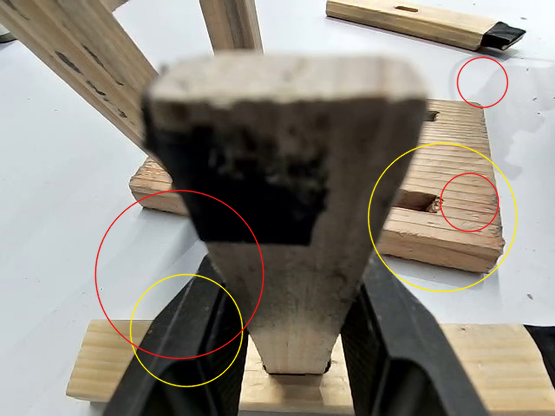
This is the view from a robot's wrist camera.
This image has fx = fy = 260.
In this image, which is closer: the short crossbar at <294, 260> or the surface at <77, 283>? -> short crossbar at <294, 260>
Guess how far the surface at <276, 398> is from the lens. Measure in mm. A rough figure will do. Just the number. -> 101
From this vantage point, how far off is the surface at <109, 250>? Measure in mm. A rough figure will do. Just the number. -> 172
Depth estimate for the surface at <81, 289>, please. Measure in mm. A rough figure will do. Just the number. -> 156
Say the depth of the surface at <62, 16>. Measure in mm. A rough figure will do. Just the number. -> 92
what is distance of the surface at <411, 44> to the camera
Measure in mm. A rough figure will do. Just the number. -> 300
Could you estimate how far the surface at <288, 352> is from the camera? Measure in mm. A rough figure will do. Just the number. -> 81
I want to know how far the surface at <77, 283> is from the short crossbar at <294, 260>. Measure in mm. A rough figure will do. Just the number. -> 172
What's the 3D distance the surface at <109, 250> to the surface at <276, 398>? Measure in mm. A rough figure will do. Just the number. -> 140
